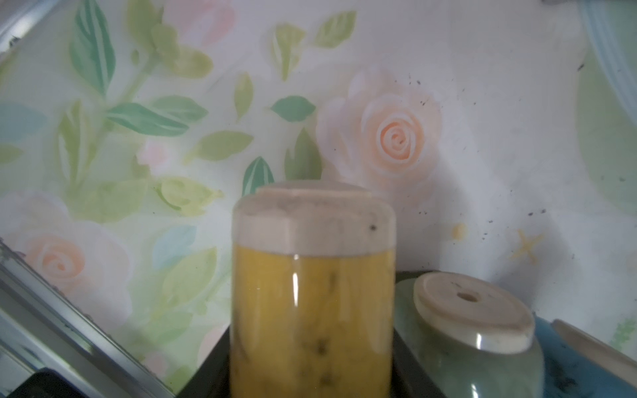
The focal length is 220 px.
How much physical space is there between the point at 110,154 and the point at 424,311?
0.664ft

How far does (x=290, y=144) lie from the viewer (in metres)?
0.154

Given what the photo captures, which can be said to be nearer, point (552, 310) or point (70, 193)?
point (70, 193)

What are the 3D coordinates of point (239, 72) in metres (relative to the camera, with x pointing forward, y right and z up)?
(0.145, -0.047, 0.073)

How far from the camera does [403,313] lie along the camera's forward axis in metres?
0.122

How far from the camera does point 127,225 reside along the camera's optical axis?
5.88 inches

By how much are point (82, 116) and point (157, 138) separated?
0.147 ft

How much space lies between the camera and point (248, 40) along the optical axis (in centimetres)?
14.3

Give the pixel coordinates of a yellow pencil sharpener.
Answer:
(312, 292)

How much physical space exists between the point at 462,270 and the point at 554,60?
0.538 feet

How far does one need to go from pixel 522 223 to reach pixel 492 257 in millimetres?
36

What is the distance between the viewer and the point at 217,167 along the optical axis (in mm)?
151

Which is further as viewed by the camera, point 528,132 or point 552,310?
point 552,310

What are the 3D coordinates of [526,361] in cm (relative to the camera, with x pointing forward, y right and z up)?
(9.3, 8.9, -6.6)

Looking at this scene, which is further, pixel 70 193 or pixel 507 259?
pixel 507 259

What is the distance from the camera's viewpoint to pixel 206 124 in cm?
14.7

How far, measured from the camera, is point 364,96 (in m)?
0.156

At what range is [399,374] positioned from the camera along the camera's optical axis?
65 mm
